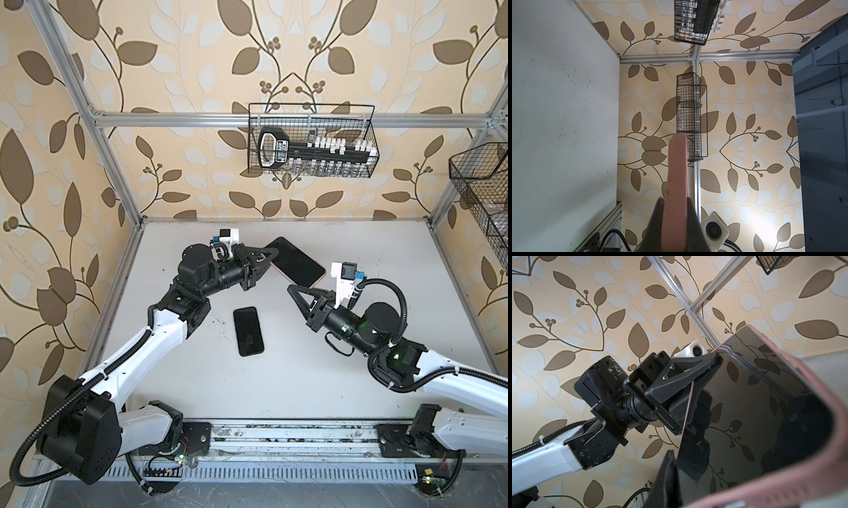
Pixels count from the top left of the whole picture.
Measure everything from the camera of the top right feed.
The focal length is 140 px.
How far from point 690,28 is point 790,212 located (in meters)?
0.910

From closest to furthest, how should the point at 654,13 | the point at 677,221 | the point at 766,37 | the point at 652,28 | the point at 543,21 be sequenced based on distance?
the point at 677,221, the point at 543,21, the point at 654,13, the point at 652,28, the point at 766,37

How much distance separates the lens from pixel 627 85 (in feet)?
2.611

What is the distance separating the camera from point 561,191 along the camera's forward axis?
1.204ft

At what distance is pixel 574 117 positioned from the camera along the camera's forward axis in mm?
416

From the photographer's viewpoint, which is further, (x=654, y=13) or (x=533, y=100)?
(x=654, y=13)

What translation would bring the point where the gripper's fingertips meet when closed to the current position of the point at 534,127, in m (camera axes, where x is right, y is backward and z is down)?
(-0.320, -0.205, -0.049)

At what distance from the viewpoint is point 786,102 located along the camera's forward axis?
781 mm

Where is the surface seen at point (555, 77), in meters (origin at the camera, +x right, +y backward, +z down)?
(-0.326, -0.352, -0.120)

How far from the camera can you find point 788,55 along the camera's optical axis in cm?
77.5

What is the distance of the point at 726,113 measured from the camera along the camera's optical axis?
77.1 cm

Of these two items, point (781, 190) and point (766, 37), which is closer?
point (766, 37)

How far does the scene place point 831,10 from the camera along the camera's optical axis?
533mm

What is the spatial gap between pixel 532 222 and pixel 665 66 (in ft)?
2.512

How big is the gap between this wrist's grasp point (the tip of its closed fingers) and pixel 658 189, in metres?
0.719

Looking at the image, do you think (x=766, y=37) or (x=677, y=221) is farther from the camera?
(x=766, y=37)

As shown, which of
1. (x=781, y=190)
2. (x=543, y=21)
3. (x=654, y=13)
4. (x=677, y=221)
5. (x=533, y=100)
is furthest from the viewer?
(x=781, y=190)

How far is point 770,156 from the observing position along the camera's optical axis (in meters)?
0.756

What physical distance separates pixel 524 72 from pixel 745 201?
0.933 meters

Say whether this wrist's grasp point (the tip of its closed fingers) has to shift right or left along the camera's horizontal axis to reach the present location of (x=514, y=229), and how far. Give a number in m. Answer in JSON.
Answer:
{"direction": "left", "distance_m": 0.319}

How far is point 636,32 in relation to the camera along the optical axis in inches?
23.76

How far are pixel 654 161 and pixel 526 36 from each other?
2.064 feet

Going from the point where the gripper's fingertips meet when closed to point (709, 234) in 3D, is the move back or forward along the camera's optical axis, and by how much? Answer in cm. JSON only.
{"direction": "forward", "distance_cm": 13.5}

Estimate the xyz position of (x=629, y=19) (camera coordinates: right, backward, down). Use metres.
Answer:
(-0.196, -0.536, -0.385)

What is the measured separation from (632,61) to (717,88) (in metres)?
0.495

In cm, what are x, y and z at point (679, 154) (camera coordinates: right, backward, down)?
(-0.1, -9.0, 1.7)

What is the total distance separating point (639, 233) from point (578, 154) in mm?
554
